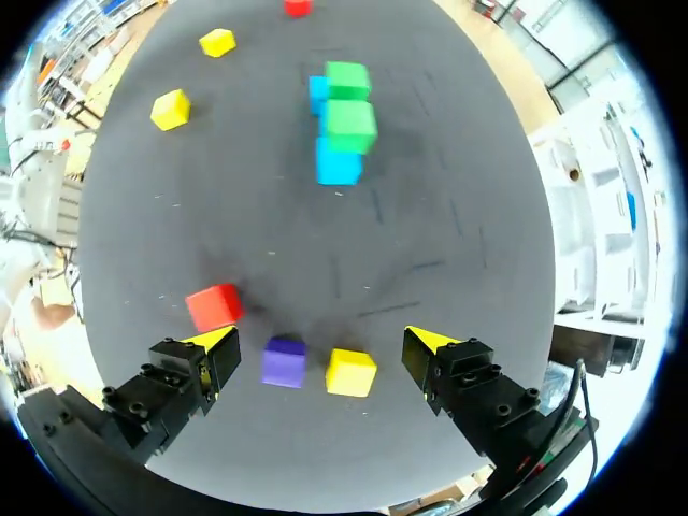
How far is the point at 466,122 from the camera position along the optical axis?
0.677 feet

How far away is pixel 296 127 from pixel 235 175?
0.236ft

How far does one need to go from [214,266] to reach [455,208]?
0.756ft

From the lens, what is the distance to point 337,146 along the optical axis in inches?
5.79

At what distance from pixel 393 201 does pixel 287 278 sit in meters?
0.113

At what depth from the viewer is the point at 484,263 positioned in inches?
7.75

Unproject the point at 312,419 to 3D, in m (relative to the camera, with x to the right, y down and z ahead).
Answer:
(-0.017, 0.165, 0.177)

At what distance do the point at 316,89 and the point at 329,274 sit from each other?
165 mm

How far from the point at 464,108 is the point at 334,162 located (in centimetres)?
21.0

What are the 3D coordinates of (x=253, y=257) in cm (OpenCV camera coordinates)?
(-6.4, 0.5, 18.1)

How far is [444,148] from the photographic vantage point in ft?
0.659

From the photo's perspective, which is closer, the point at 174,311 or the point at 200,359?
the point at 200,359

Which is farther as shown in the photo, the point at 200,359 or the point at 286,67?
the point at 286,67

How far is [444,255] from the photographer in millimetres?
194

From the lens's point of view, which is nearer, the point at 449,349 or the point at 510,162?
the point at 449,349

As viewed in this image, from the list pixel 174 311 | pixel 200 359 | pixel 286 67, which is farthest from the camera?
pixel 286 67

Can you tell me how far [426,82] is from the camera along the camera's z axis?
20.7 centimetres

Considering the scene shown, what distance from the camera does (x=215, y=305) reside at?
147 millimetres

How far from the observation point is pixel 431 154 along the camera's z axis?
199 mm

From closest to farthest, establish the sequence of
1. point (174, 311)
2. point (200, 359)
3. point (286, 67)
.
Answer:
point (200, 359)
point (174, 311)
point (286, 67)

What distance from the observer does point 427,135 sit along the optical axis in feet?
0.657

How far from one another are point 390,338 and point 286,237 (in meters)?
0.126

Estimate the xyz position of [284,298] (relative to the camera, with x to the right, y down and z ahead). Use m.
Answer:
(-0.037, 0.039, 0.181)
